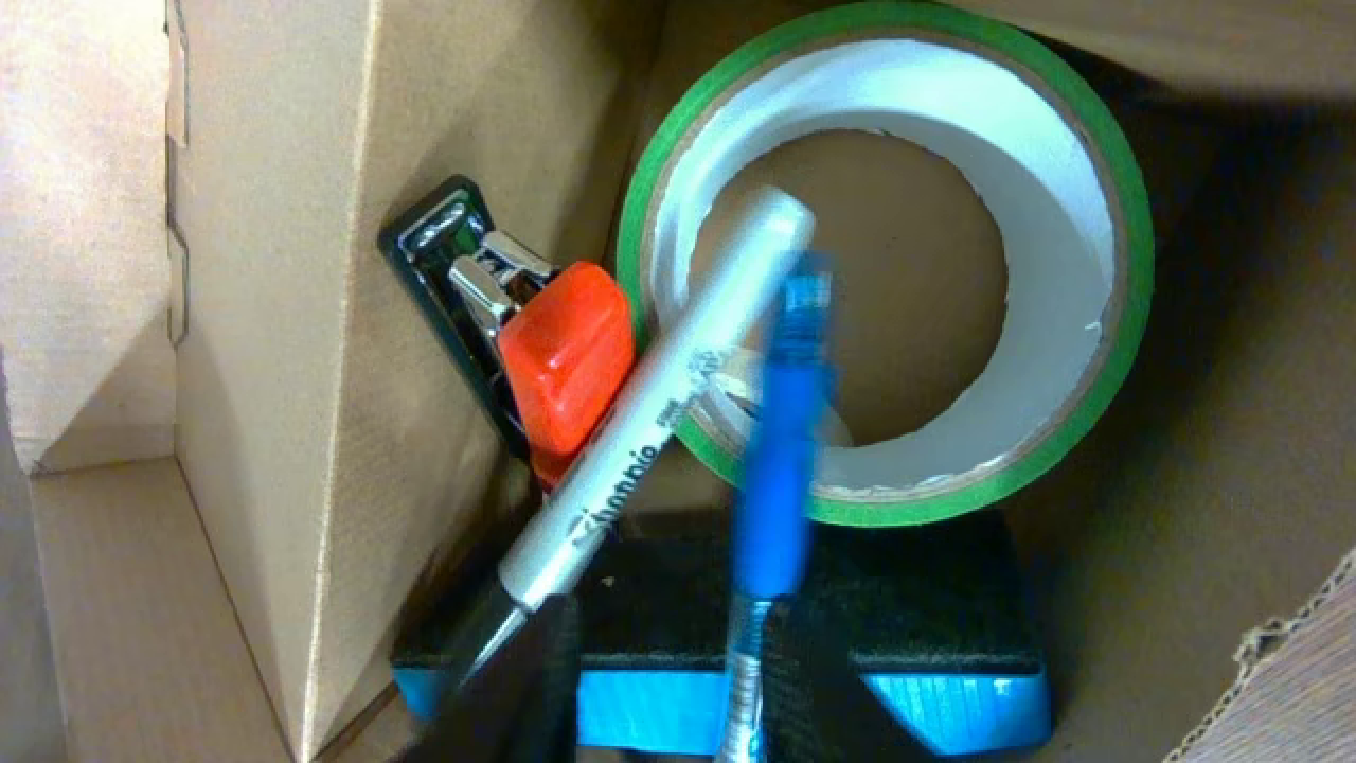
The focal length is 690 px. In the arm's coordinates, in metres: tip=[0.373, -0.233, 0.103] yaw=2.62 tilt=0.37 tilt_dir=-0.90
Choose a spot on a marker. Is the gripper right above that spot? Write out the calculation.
Marker: pixel (558, 543)
Going straight down, the gripper lands at: (724, 535)
Offset right in the image ≈ -0.027 m
Offset up in the image ≈ -0.003 m
Image right, in the arm's axes = (cos(yaw), sin(yaw)) = (cos(2.62), sin(2.62)) = (-0.867, 0.498)
Image up, in the arm's axes = (-sin(yaw), cos(yaw)) = (-0.498, -0.867)
Move = offset right × image right + offset up × image up = -0.027 × (-0.867, 0.498) + (-0.003) × (-0.498, -0.867) = (0.025, -0.011) m
Goal = tip + move = (0.373, -0.233) + (0.025, -0.011) = (0.398, -0.244) m
Length of the move = √(0.025² + (-0.011)²) = 0.027 m
Lined up (within 0.02 m)? 0.027 ≥ 0.02, so no
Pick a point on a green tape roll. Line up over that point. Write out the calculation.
Green tape roll: pixel (943, 497)
Going straight down, the gripper lands at: (724, 535)
Offset right in the image ≈ 0.035 m
Offset up in the image ≈ 0.007 m
Image right, in the arm's axes = (cos(yaw), sin(yaw)) = (cos(2.62), sin(2.62)) = (-0.867, 0.498)
Image up, in the arm's axes = (-sin(yaw), cos(yaw)) = (-0.498, -0.867)
Move = offset right × image right + offset up × image up = 0.035 × (-0.867, 0.498) + 0.007 × (-0.498, -0.867) = (-0.034, 0.011) m
Goal = tip + move = (0.373, -0.233) + (-0.034, 0.011) = (0.339, -0.222) m
Length of the move = √((-0.034)² + 0.011²) = 0.036 m
Already lined up (within 0.02 m)? 0.036 ≥ 0.02, so no
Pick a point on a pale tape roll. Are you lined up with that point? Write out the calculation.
Pale tape roll: pixel (916, 73)
Going straight down, the gripper lands at: (724, 535)
Offset right in the image ≈ 0.022 m
Offset up in the image ≈ 0.076 m
Image right, in the arm's axes = (cos(yaw), sin(yaw)) = (cos(2.62), sin(2.62)) = (-0.867, 0.498)
Image up, in the arm's axes = (-sin(yaw), cos(yaw)) = (-0.498, -0.867)
Move = offset right × image right + offset up × image up = 0.022 × (-0.867, 0.498) + 0.076 × (-0.498, -0.867) = (-0.057, -0.055) m
Goal = tip + move = (0.373, -0.233) + (-0.057, -0.055) = (0.316, -0.288) m
Length of the move = √((-0.057)² + (-0.055)²) = 0.079 m
Lined up (within 0.02 m)? 0.079 ≥ 0.02, so no
